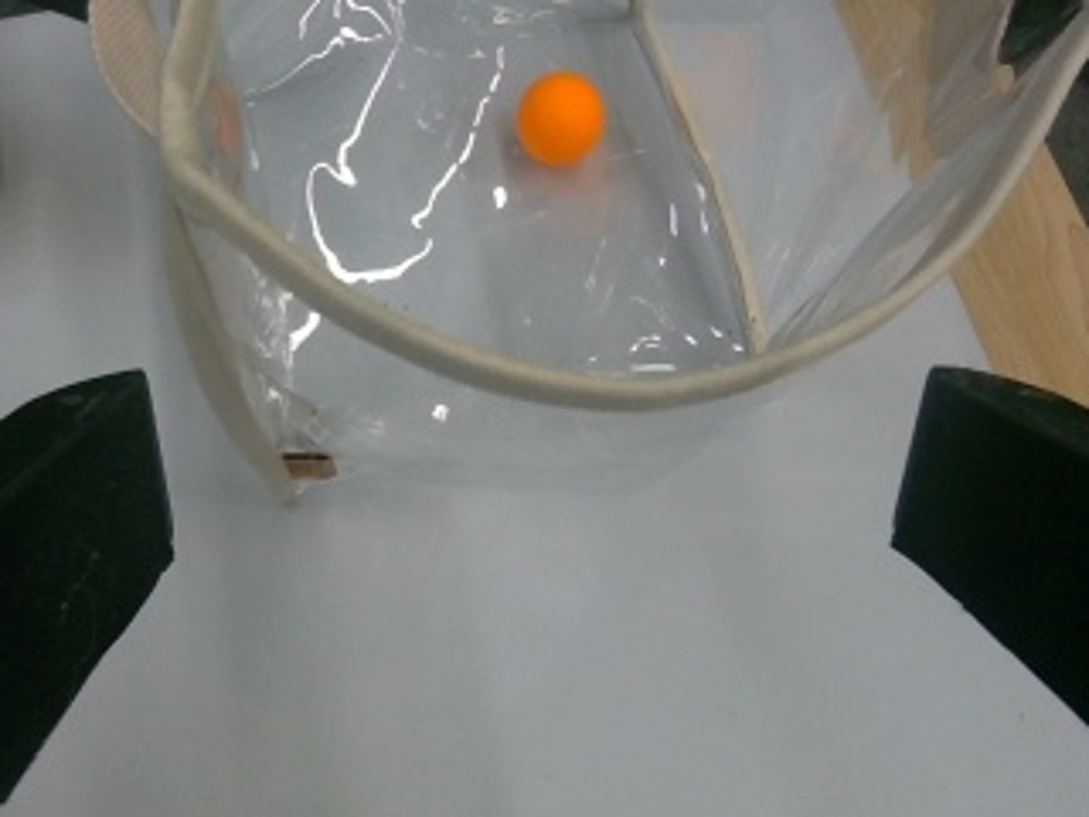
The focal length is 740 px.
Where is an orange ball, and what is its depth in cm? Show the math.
Location: (563, 107)
Edges: (528, 150), (593, 85)
Size in pixels = √((593 - 528)² + (150 - 85)²) = 92 px
True size ≈ 4.0 cm
Depth = focal length · true size / size in pixels = 740 · 4.0 / 92 = 32.2 cm
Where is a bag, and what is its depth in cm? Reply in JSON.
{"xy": [467, 311], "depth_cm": 34.4}
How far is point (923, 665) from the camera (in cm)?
30.8
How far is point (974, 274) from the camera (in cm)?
37.1
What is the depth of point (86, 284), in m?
0.338
